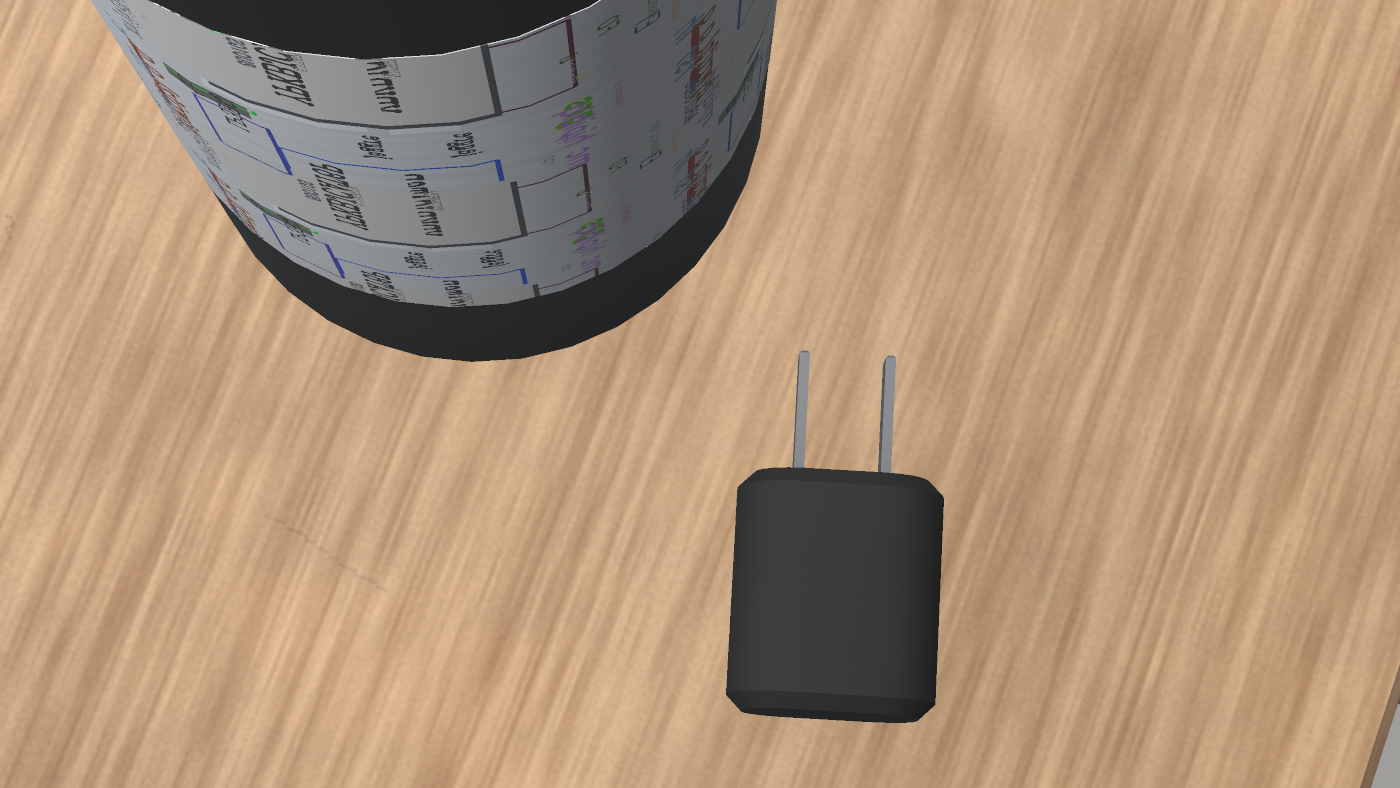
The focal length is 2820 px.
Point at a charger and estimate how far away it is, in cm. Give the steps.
Position in the image: (836, 585)
Endpoints: (735, 530), (941, 541)
Size in the image = sqrt((941 - 735)^2 + (541 - 530)^2) = 206 px
Real size: about 3.0 cm
Distance = focal length * real size / size in the image = 2820 * 3.0 / 206 = 41.1 cm
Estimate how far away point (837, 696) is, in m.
0.399
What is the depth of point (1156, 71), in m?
0.439
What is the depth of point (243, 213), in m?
0.380
